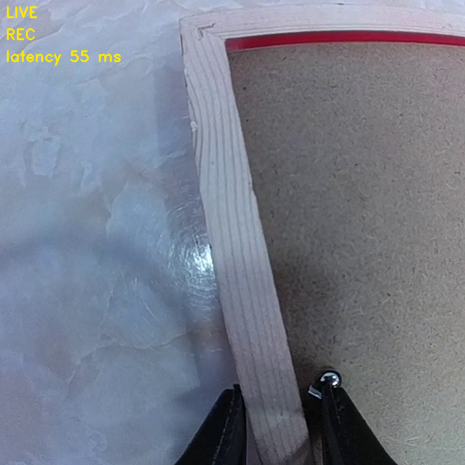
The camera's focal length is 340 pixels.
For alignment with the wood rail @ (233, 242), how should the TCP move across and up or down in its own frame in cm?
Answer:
left: 1.4cm, then up: 4.1cm
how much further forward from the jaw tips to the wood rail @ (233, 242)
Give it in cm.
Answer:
2.5cm
